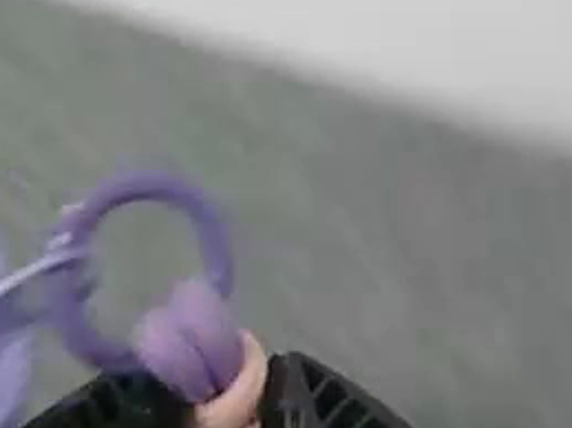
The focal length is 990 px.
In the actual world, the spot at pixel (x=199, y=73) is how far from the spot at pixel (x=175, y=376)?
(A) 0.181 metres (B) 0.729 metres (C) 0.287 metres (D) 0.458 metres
(C) 0.287 metres
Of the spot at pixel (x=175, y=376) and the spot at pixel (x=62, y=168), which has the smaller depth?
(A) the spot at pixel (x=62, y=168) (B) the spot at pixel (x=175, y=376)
(B) the spot at pixel (x=175, y=376)
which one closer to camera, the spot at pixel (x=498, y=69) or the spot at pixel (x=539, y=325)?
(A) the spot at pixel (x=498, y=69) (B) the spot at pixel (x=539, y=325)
(B) the spot at pixel (x=539, y=325)
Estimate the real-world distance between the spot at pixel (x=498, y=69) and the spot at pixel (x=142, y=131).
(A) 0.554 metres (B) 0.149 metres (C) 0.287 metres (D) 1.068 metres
(B) 0.149 metres
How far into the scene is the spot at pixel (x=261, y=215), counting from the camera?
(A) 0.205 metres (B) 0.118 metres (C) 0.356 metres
(C) 0.356 metres
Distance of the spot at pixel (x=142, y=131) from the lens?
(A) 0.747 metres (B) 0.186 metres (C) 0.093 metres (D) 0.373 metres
(D) 0.373 metres
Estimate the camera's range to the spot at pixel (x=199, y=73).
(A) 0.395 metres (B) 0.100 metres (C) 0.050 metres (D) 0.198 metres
(A) 0.395 metres
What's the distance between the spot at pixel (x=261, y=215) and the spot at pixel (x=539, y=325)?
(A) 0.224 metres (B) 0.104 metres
(B) 0.104 metres
